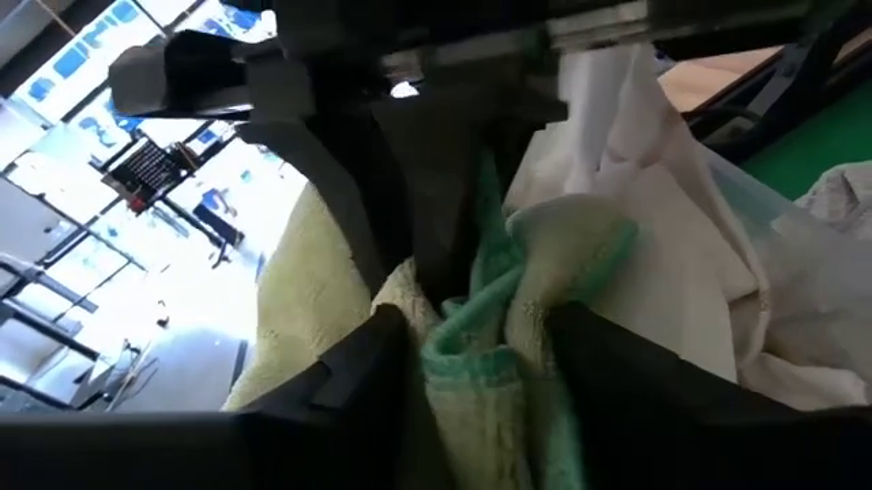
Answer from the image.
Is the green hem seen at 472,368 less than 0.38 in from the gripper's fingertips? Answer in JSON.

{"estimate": false}

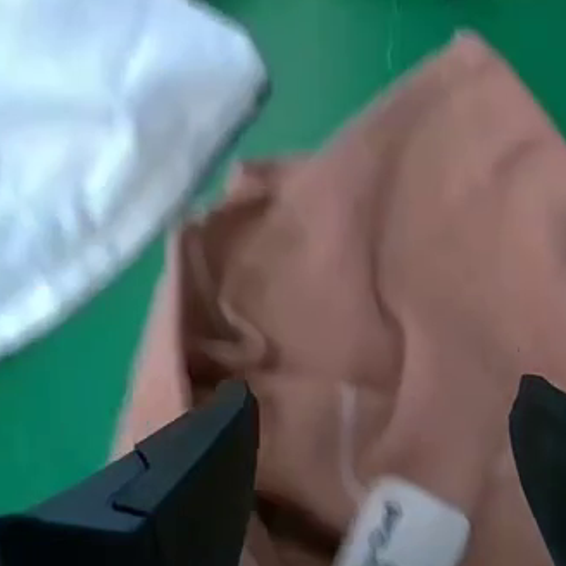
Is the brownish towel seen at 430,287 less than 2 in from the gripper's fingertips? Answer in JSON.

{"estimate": false}

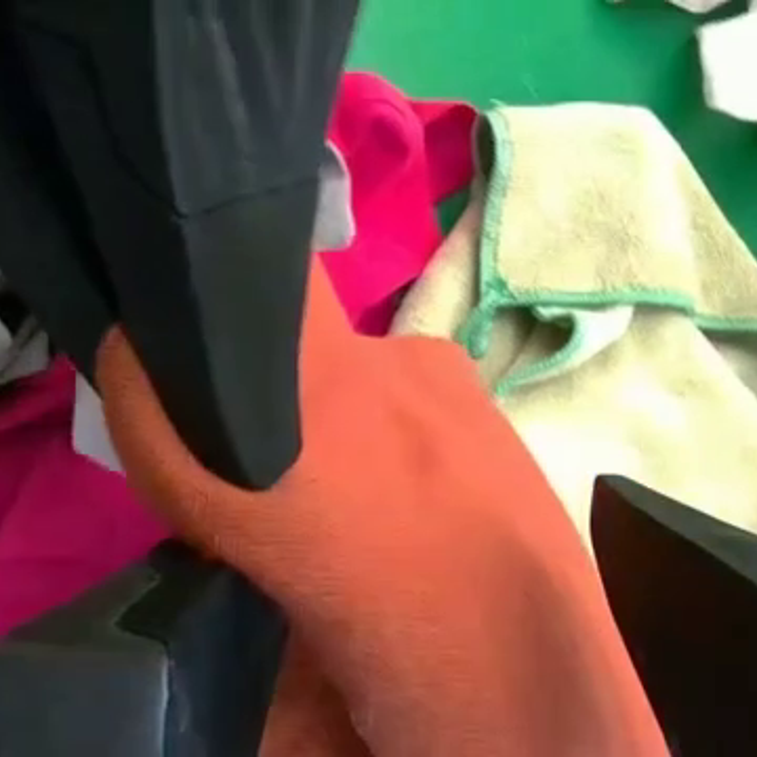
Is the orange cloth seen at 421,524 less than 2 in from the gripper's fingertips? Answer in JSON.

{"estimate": true}

